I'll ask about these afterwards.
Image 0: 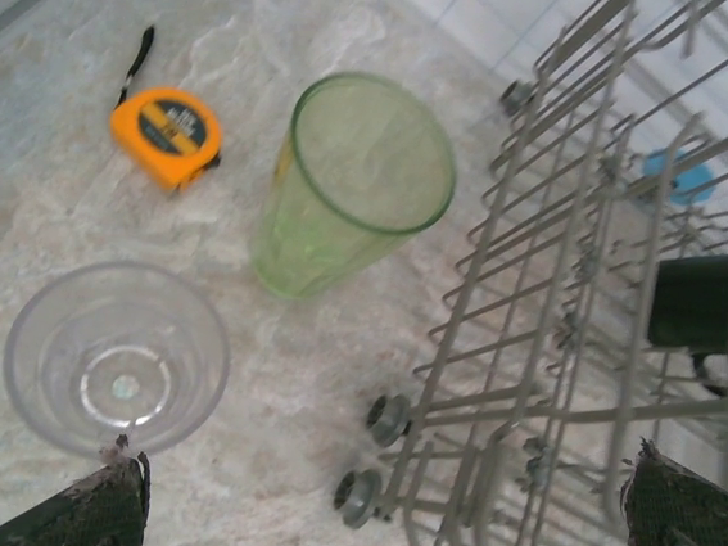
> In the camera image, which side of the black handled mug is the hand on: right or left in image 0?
left
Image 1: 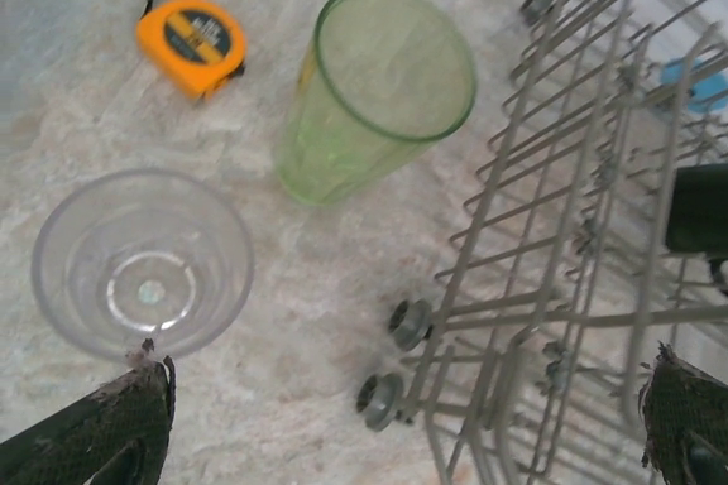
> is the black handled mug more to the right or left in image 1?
right
